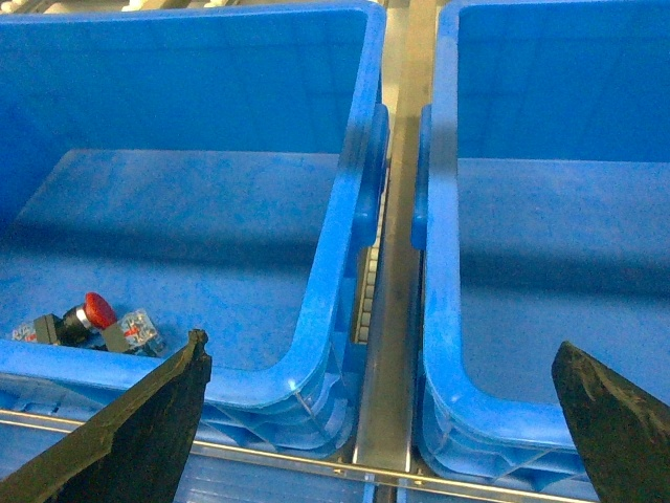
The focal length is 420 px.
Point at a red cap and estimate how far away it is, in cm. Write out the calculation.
Location: (101, 314)
Opposite edges: (87, 293), (108, 326)
Size in the image = sqrt((108 - 87)^2 + (326 - 293)^2) = 39 px
Physical size: about 3.4 cm
Depth = focal length * physical size / size in the image = 420 * 3.4 / 39 = 36.6 cm
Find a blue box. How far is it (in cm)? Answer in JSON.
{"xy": [542, 230], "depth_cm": 38.4}
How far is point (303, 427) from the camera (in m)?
0.246
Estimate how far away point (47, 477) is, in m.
0.063
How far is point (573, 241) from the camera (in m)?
0.374
